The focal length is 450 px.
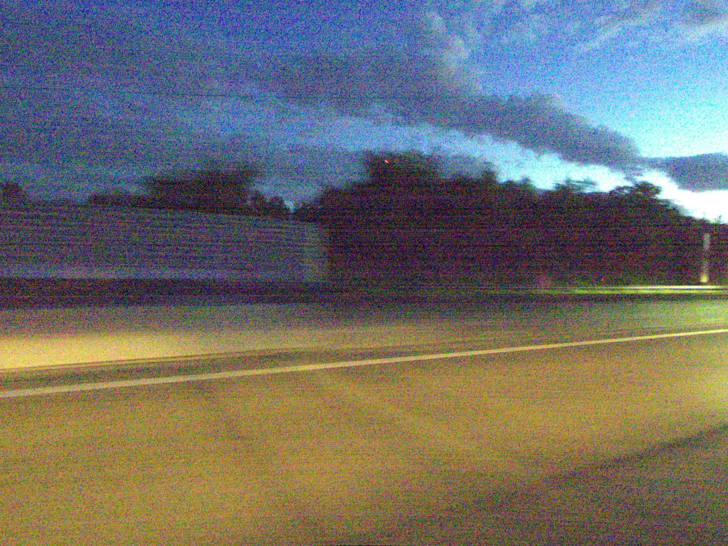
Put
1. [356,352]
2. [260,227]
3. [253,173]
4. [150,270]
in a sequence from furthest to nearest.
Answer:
1. [253,173]
2. [260,227]
3. [150,270]
4. [356,352]

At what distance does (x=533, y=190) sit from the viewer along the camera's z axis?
5577 cm

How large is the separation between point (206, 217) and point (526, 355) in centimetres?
2157

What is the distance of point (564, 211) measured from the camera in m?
47.3

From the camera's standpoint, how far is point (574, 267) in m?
50.6

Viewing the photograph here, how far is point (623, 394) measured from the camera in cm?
584

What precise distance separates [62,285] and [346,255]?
1967 centimetres

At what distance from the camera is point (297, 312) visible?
825cm

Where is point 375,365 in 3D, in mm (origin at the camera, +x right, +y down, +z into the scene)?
(189, 1431, 7215)

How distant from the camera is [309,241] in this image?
29.0 metres

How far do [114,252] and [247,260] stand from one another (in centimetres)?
698

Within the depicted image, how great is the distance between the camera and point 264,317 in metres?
7.93

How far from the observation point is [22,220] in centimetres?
2168

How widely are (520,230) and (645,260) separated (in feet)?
72.7

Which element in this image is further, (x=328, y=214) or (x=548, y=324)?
(x=328, y=214)

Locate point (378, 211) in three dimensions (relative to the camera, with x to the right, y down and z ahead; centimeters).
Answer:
(122, -511, 3880)

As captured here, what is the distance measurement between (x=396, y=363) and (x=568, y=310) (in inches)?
273

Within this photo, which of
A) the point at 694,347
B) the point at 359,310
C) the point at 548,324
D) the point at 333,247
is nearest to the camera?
the point at 359,310

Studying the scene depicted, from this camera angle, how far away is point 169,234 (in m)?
24.9

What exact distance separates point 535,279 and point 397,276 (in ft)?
54.5

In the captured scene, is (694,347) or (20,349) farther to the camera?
(694,347)

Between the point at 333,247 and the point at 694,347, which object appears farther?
the point at 333,247

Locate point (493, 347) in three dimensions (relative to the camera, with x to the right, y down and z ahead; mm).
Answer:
(2723, 1502, 9408)
